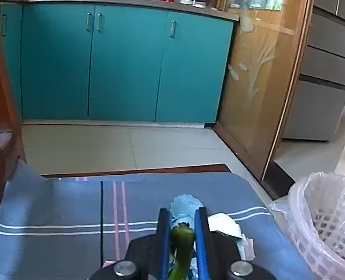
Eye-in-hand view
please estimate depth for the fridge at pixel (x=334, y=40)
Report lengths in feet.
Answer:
5.2 ft
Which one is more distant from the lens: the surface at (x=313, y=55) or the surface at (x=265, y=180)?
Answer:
the surface at (x=313, y=55)
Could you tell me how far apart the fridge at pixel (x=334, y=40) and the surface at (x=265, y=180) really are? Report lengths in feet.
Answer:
3.8 ft
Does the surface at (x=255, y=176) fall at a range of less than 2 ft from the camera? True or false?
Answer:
false
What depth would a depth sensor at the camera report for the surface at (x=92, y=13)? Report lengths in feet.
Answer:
4.4 ft
